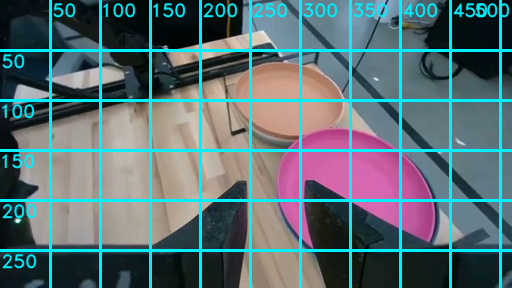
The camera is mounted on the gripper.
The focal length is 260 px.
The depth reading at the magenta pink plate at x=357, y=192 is 345 millimetres.
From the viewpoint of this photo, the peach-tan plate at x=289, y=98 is 485 millimetres away.
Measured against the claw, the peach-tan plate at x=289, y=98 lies right.
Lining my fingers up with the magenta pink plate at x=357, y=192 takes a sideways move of 125 millimetres right.
